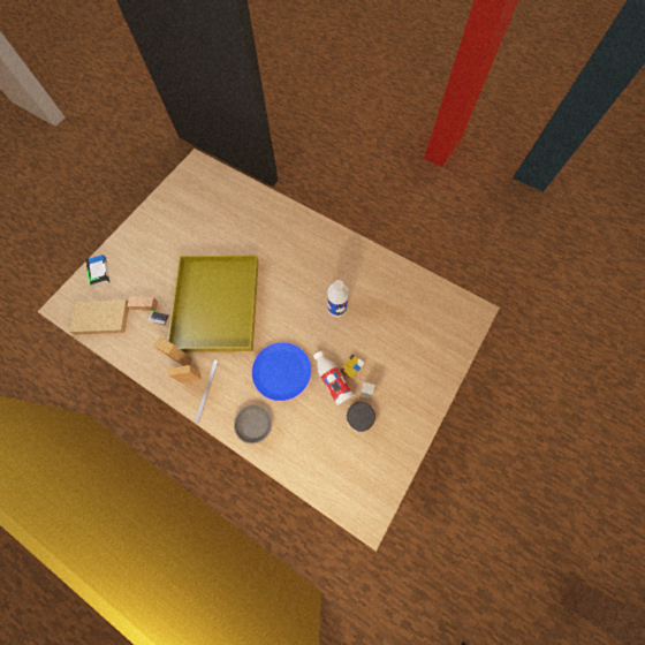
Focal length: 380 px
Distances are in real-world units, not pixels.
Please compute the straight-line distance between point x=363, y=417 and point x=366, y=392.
8.0cm.
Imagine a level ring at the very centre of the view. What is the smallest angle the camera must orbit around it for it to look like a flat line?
69°.
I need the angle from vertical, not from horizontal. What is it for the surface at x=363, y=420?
90°.
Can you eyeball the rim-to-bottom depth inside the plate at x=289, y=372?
1.2cm.
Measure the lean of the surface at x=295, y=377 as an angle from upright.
90°.
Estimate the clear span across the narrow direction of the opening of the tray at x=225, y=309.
25.7cm.
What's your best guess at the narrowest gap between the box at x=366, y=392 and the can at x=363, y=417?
1.8cm.
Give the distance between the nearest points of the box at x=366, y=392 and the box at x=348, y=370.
3.4cm.
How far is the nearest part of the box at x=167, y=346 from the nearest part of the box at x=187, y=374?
2.6cm.
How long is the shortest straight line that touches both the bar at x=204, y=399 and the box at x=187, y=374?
2.4cm.
